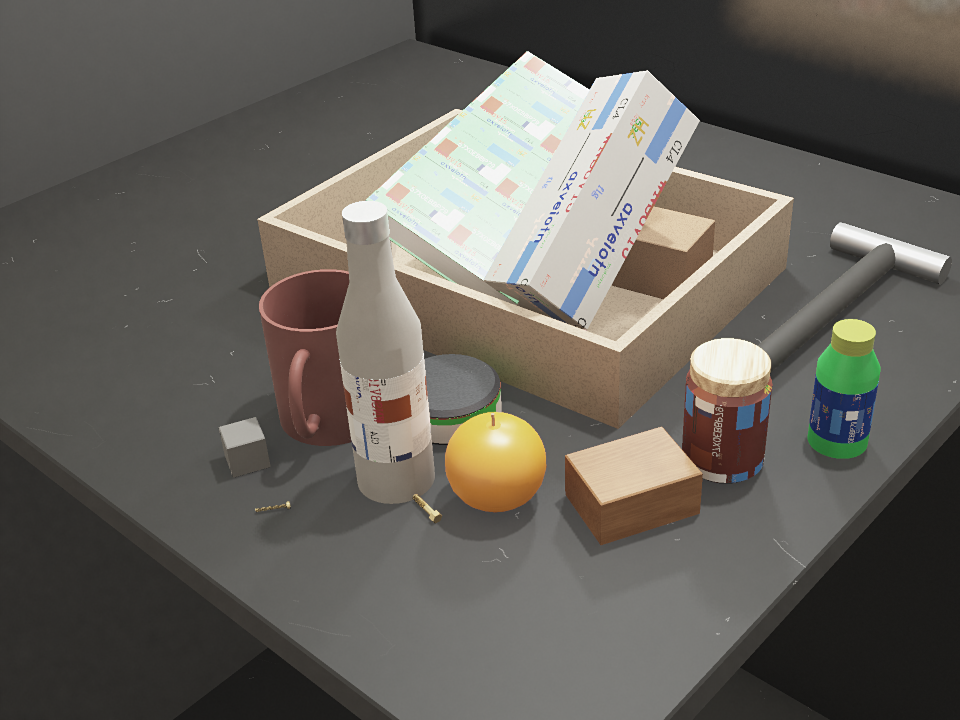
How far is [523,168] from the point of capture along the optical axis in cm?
108.1

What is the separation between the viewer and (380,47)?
1.683 metres

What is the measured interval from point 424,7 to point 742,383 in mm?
1035

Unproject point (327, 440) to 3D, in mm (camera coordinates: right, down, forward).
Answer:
(-122, 64, 957)

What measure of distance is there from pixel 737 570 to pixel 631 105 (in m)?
0.389

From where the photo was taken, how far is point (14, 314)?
115.1 cm

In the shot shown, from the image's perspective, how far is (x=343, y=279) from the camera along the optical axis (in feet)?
3.182

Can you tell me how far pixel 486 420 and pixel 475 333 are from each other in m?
0.160

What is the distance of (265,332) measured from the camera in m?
0.926

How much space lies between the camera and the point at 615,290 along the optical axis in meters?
1.125

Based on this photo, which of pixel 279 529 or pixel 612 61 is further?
pixel 612 61

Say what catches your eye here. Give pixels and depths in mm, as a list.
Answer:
- bolt [428,509]: 883 mm
- box [666,252]: 1078 mm

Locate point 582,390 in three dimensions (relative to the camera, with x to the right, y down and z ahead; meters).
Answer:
(0.082, 0.025, 0.963)

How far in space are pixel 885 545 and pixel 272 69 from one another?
101.3cm

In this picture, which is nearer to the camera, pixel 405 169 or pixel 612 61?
pixel 405 169

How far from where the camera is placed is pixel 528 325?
38.00 inches

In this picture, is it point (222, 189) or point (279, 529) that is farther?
point (222, 189)

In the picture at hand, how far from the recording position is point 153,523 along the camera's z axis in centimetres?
89.5
